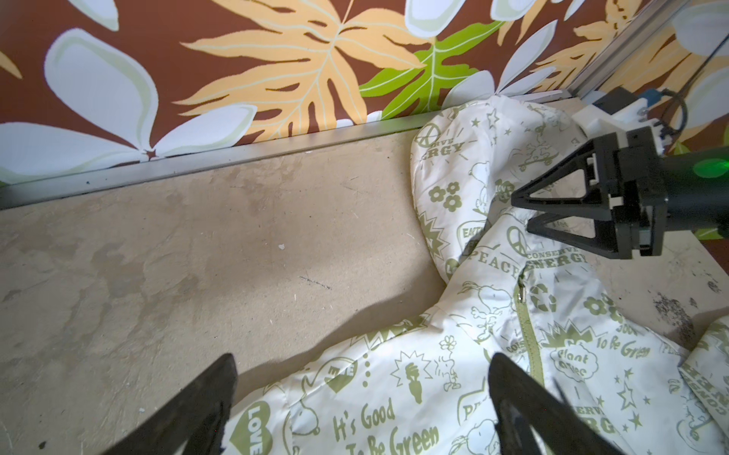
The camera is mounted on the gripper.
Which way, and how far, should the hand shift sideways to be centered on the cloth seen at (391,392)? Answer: Right by 0.022m.
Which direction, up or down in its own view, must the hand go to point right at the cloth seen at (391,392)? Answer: Down.
